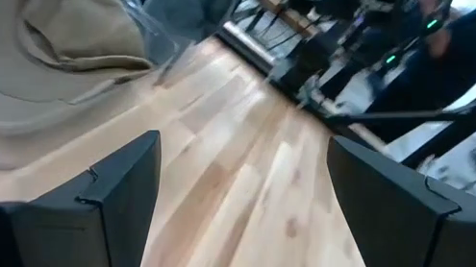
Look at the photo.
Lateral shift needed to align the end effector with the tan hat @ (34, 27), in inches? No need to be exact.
left 9
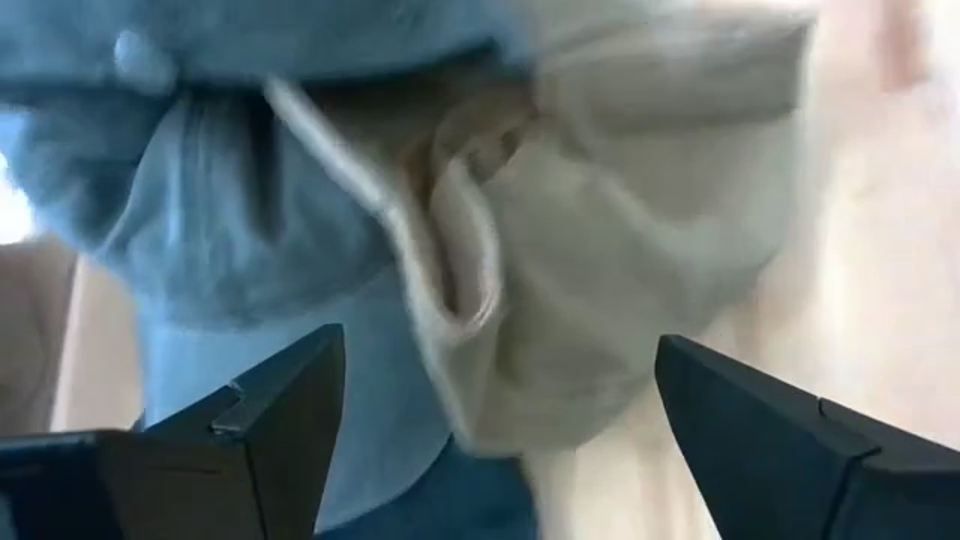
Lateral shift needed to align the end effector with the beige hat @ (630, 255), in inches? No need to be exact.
right 2
